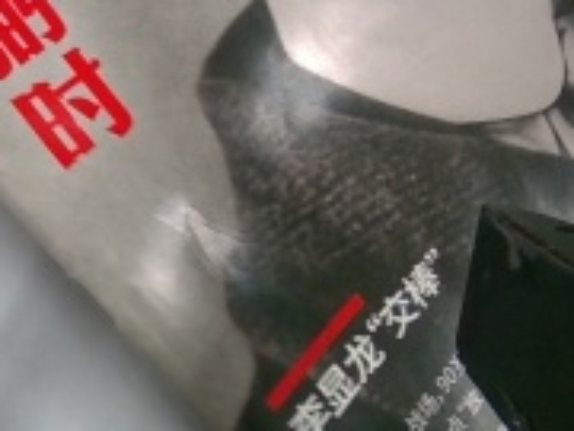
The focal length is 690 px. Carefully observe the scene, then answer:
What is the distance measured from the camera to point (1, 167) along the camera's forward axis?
9.9 centimetres

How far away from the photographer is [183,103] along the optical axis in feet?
0.377

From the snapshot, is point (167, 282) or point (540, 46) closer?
point (167, 282)

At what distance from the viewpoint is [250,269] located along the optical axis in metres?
0.117

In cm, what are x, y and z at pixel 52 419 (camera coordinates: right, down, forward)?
(-4.3, 3.8, 12.0)

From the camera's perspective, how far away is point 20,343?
0.124 metres

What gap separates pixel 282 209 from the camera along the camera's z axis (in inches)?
4.84

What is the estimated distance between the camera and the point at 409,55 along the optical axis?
0.479ft

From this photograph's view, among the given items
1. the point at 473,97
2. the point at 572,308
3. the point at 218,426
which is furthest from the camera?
the point at 473,97

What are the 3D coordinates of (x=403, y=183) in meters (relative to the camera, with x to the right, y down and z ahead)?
(0.021, -0.006, 0.139)

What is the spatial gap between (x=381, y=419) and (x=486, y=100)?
0.234 ft

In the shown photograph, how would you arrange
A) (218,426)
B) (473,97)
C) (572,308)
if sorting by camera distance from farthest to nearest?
1. (473,97)
2. (218,426)
3. (572,308)

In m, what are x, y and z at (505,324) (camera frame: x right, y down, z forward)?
(0.028, 0.015, 0.098)

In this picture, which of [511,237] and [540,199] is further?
[540,199]

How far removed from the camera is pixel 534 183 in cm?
16.0

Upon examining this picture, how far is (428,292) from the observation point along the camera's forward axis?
5.40 inches

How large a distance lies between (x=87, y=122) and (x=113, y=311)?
0.102 feet

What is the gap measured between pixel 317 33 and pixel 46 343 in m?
0.078

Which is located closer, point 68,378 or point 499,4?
point 68,378

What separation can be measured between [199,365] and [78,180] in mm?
34

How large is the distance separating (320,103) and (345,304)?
0.037 metres

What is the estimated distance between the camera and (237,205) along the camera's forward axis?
118mm
